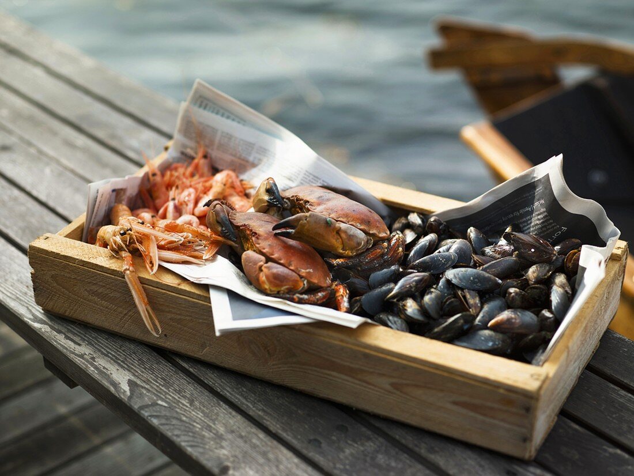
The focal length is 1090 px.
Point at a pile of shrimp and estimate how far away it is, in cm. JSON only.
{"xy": [189, 191], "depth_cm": 129.3}
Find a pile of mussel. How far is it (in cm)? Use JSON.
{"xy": [471, 286], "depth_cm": 109.3}
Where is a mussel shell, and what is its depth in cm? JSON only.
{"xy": [473, 279], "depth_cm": 109.2}
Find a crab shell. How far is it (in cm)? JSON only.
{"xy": [337, 209], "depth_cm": 114.8}
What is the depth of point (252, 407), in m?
1.091
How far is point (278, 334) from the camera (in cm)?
107.6
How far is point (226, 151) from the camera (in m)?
1.355
